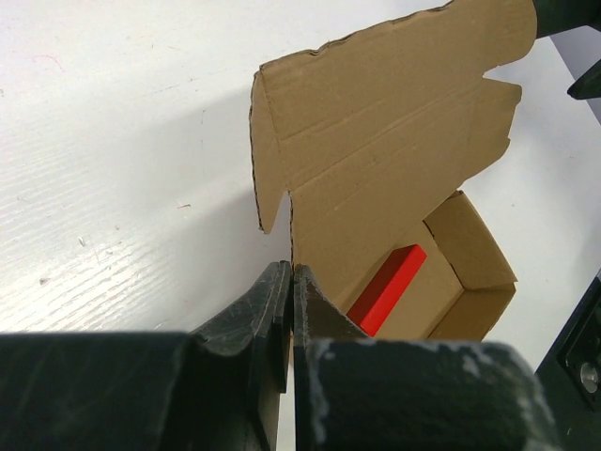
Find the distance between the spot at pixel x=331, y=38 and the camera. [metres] About 0.343 m.
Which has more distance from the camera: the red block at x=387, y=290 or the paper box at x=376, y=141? The red block.
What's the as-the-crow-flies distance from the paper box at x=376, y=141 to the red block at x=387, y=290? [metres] About 0.127 m.
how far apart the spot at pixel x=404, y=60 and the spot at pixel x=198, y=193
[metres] About 0.155 m.
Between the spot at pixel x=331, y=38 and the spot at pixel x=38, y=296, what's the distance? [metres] About 0.310 m.
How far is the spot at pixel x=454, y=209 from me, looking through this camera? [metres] About 0.300 m.
